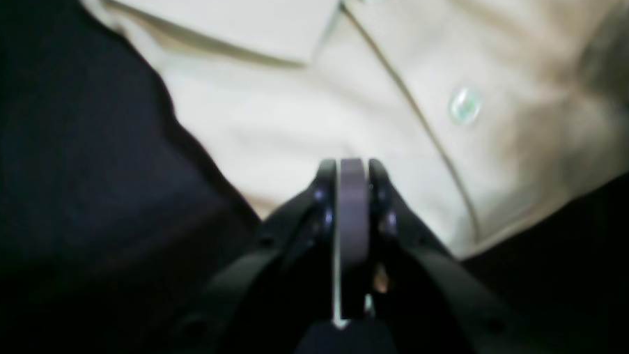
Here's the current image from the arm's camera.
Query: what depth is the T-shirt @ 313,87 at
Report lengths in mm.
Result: 175 mm or so.
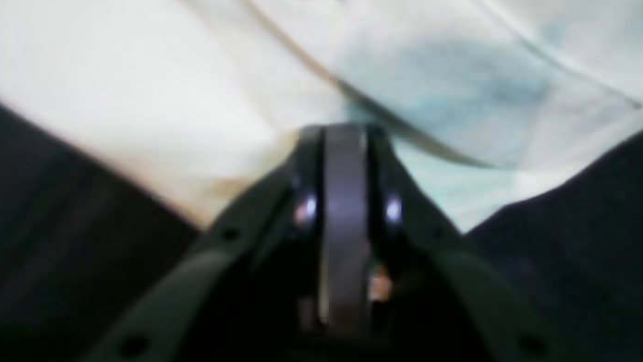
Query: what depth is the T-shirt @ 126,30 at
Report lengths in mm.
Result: 131 mm or so.
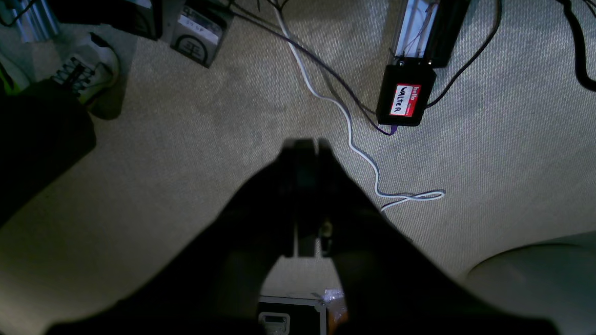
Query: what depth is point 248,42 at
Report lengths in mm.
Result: 229 mm or so.
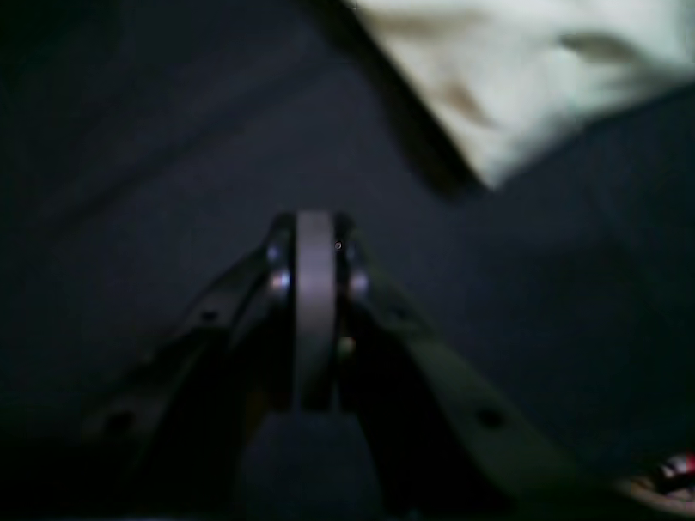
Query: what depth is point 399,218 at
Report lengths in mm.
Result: 207 mm or so.
